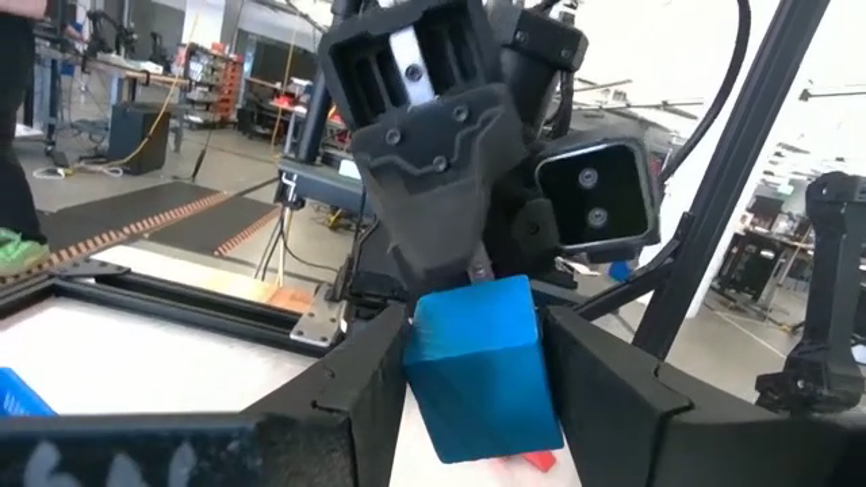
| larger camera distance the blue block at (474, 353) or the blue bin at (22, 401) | The blue bin. |
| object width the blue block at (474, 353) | 1 inch. |
